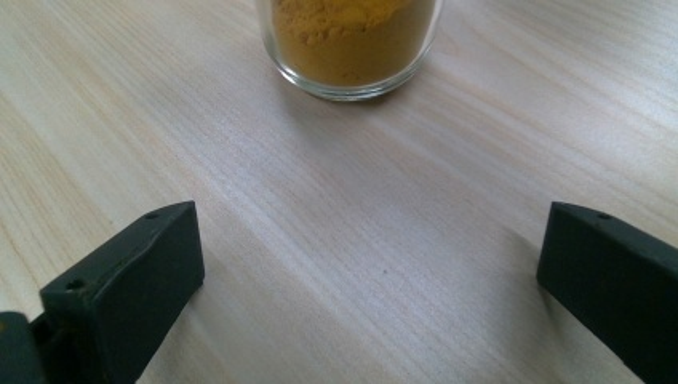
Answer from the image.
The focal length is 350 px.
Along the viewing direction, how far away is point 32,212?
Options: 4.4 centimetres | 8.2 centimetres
8.2 centimetres
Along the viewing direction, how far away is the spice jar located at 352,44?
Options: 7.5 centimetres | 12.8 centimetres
7.5 centimetres
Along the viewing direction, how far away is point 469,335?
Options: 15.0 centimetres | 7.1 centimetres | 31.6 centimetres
7.1 centimetres
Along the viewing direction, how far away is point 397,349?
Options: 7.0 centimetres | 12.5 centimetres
7.0 centimetres
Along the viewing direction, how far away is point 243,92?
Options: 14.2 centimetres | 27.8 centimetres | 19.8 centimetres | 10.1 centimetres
10.1 centimetres
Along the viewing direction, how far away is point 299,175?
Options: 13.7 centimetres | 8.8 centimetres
8.8 centimetres
